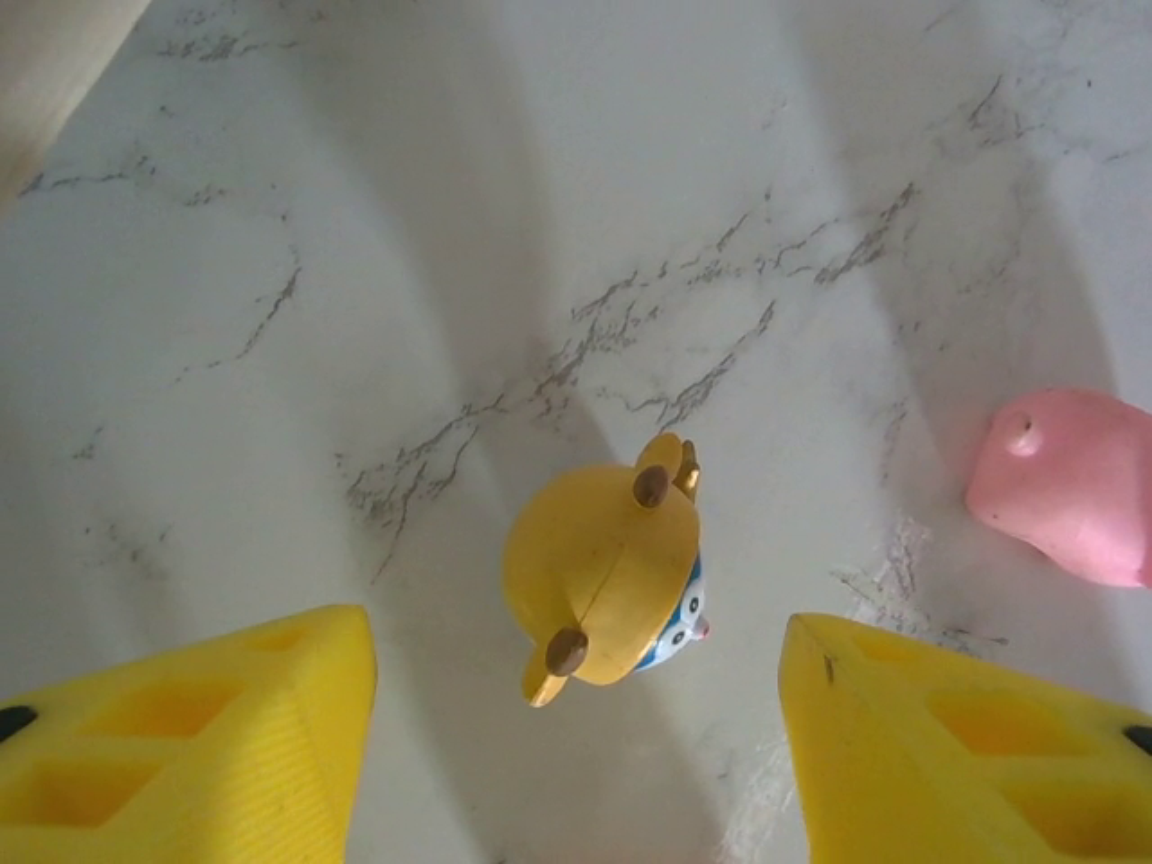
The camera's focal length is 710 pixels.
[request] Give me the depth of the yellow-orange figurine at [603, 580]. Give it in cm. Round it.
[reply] 9 centimeters
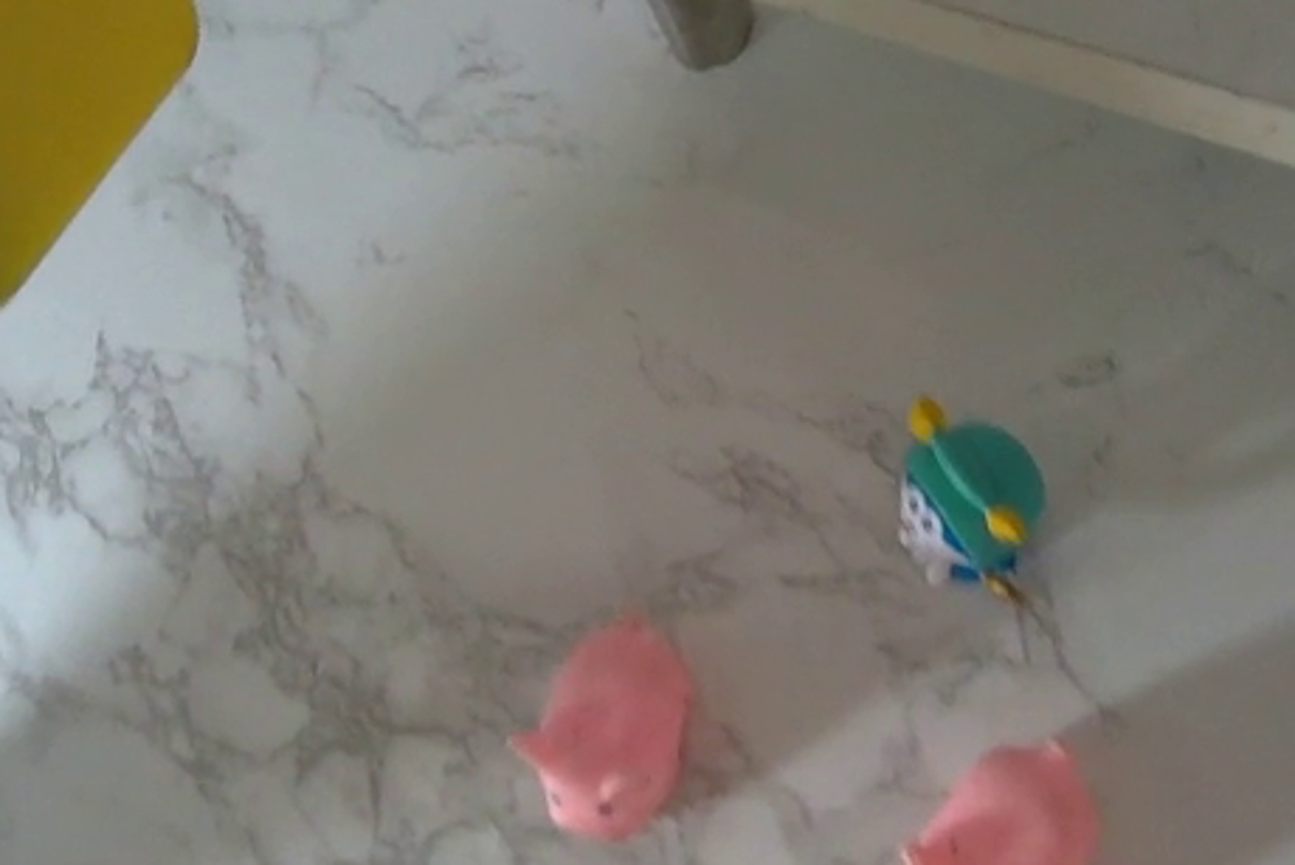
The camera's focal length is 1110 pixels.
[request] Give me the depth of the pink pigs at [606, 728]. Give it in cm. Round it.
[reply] 24 centimeters
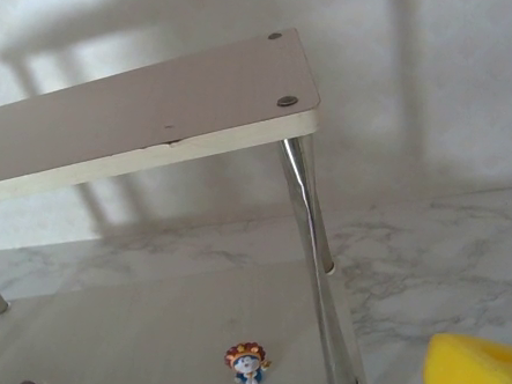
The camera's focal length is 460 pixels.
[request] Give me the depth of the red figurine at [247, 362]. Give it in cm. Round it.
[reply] 43 centimeters
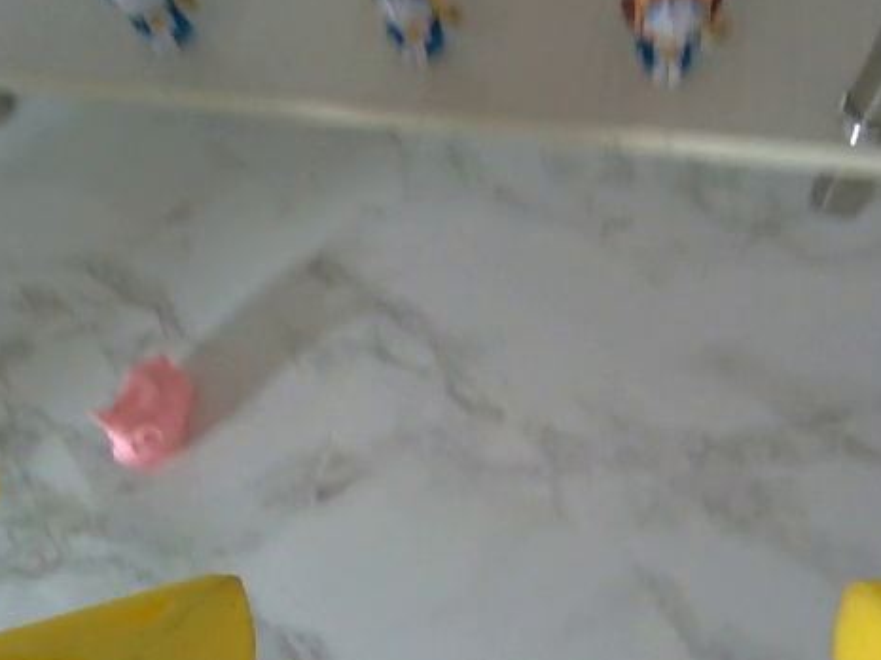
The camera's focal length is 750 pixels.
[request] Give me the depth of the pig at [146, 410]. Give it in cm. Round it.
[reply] 32 centimeters
